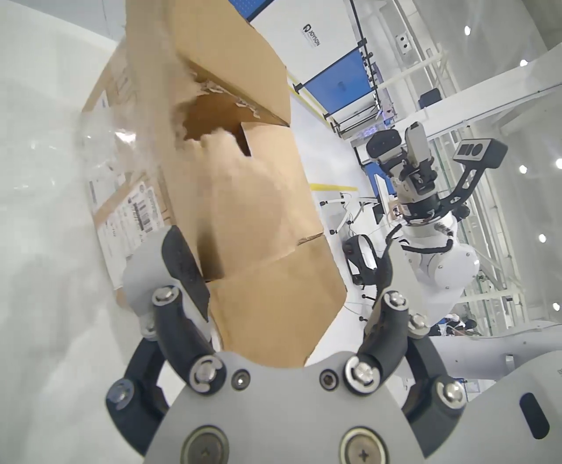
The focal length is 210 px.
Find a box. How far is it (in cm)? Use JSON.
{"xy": [275, 299], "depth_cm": 22.7}
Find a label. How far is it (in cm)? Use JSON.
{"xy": [137, 216], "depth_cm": 18.8}
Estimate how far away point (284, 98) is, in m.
0.408
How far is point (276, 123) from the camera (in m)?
0.402
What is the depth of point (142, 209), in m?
0.181
